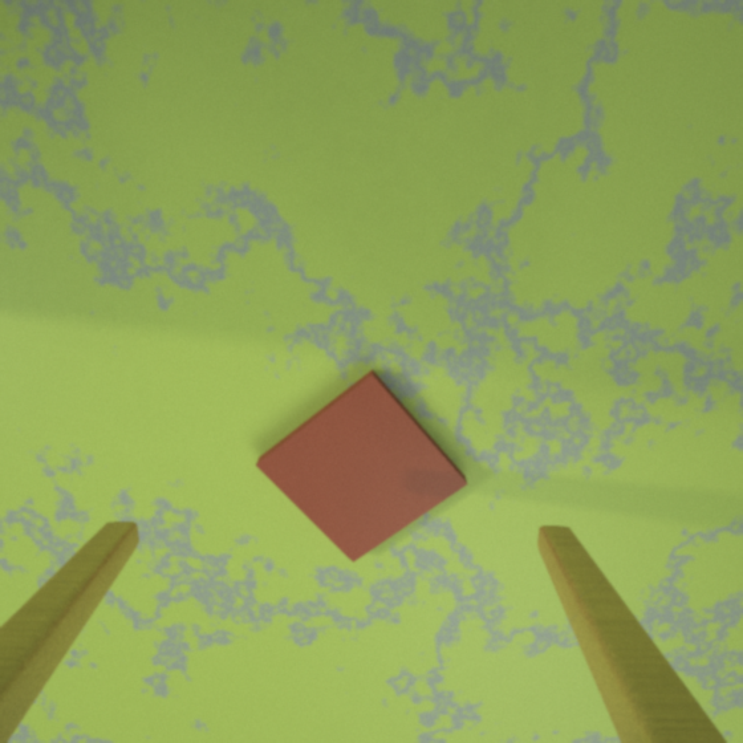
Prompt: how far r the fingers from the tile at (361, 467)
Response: 0.043m

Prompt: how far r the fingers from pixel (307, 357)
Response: 0.058m

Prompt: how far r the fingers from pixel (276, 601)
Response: 0.084m

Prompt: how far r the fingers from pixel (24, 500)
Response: 0.122m

